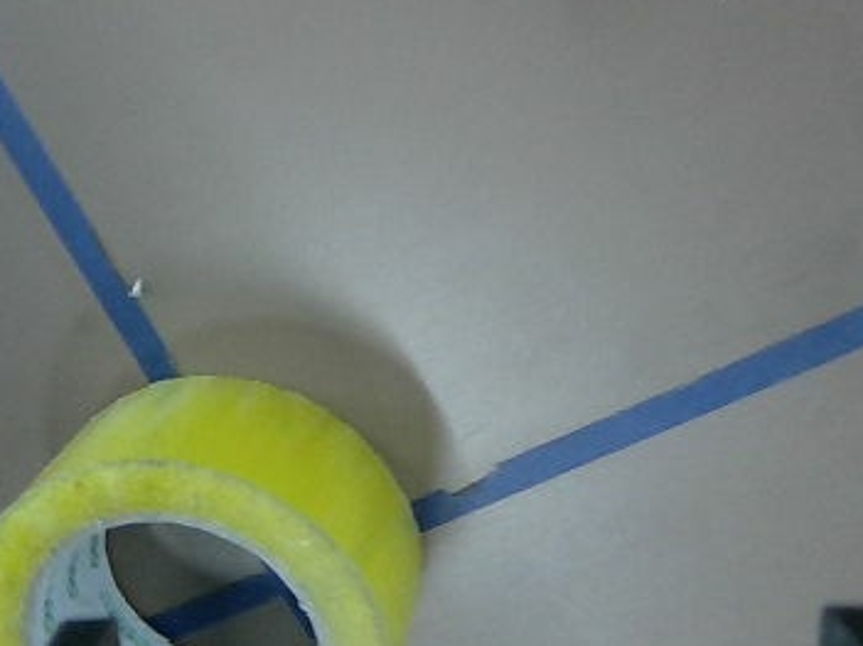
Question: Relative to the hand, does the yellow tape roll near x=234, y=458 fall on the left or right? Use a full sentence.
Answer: The yellow tape roll near x=234, y=458 is positioned to the gripper's left.

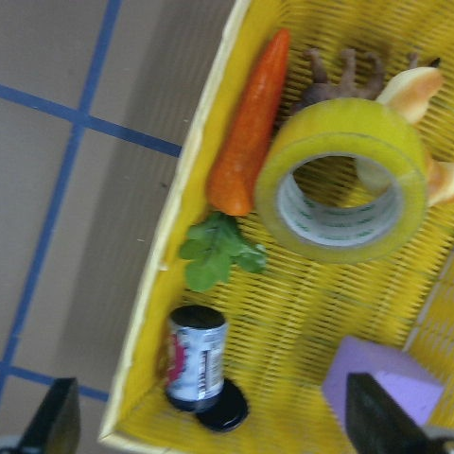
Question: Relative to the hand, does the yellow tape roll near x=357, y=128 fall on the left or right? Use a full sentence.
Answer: The yellow tape roll near x=357, y=128 is positioned to the gripper's right.

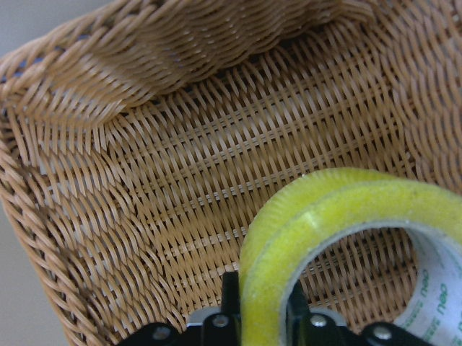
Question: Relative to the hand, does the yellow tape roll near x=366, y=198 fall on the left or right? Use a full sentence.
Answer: The yellow tape roll near x=366, y=198 is positioned to the gripper's right.

